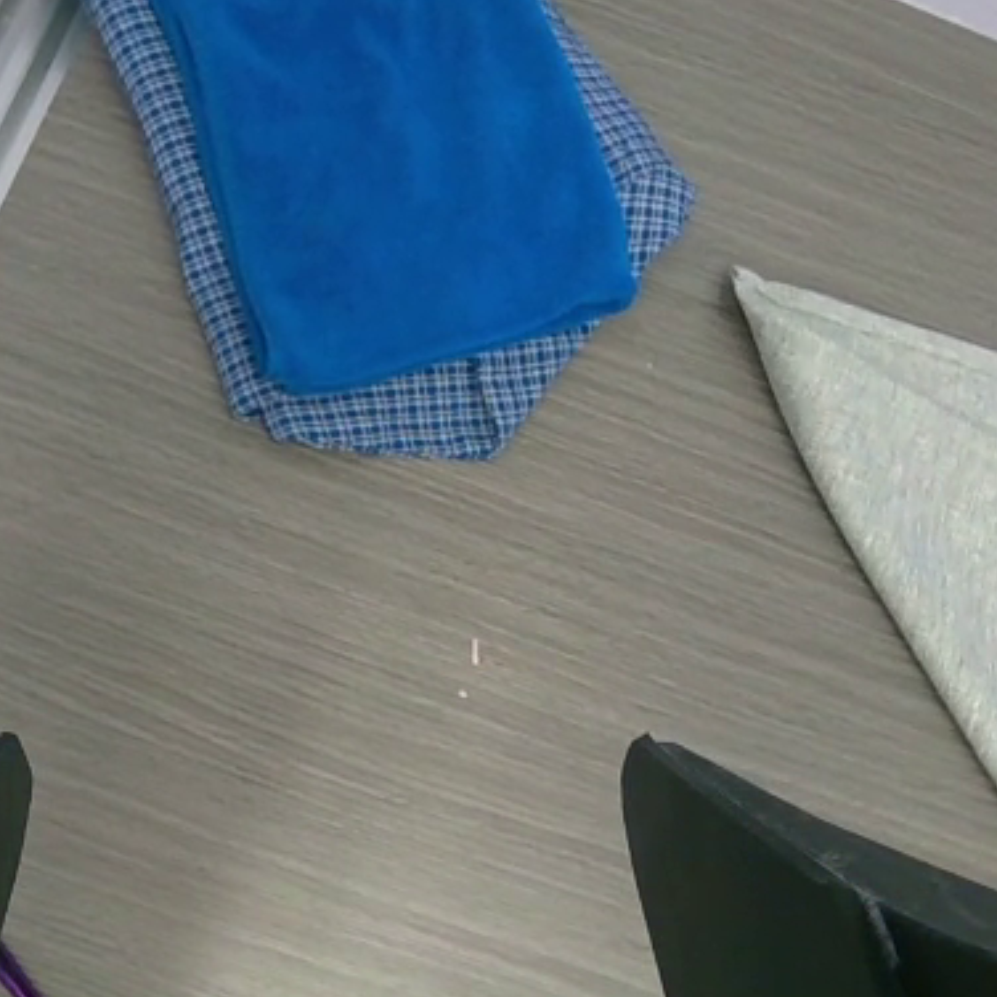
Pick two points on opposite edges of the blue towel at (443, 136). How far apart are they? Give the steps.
Real size ~ 15.1 cm
Endpoints: (213, 204), (579, 96)
Size in the image = sqrt((579 - 213)**2 + (204 - 96)**2) = 382 px
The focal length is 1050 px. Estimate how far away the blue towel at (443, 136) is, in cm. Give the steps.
Depth = focal length * real size / size in the image = 1050 * 15.1 / 382 = 41.5 cm
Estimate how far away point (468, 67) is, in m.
0.41
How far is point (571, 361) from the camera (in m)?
0.44
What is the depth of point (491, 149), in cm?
40.8
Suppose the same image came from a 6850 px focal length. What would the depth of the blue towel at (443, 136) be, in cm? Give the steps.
Depth = focal length * real size / size in the image = 6850 * 15.1 / 382 = 270.8 cm
